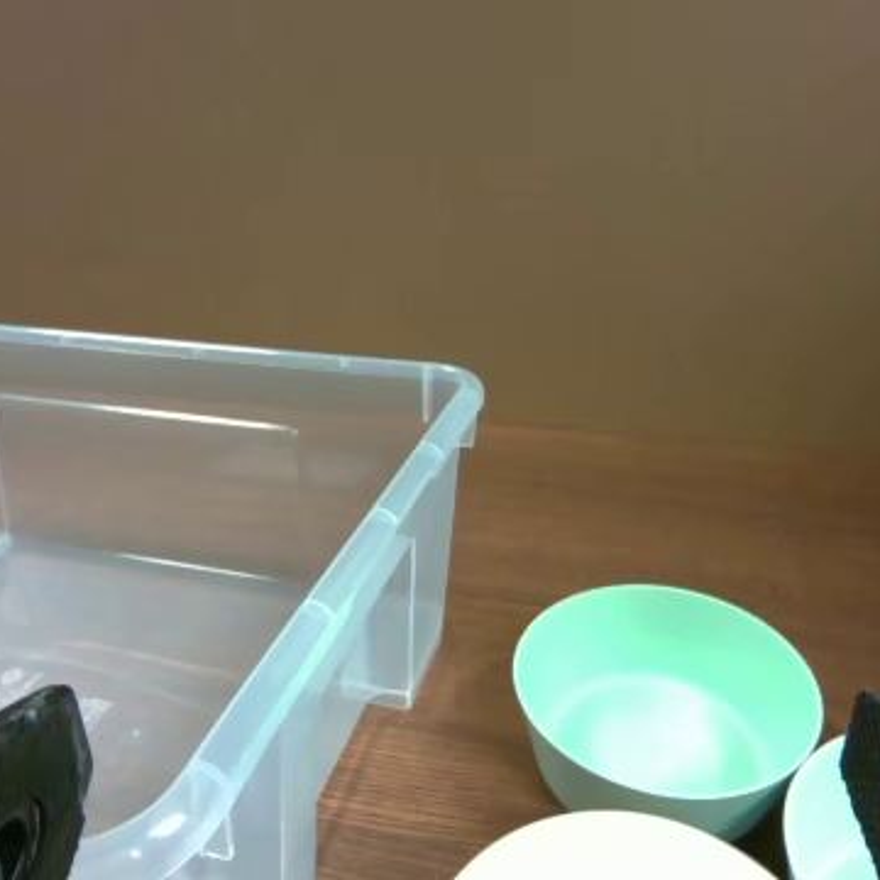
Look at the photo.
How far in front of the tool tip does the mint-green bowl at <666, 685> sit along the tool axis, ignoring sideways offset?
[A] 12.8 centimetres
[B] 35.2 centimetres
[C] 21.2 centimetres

C

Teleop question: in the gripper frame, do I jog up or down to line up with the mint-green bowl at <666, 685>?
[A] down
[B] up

A

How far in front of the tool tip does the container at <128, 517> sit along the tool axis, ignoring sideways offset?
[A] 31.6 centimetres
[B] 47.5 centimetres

A

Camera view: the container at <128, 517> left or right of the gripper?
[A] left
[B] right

A

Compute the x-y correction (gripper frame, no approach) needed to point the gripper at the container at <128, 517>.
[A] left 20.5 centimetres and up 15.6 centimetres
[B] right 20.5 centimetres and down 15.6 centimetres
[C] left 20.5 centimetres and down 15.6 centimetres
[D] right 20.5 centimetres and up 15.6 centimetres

C

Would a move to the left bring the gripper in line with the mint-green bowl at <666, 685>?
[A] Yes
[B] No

B

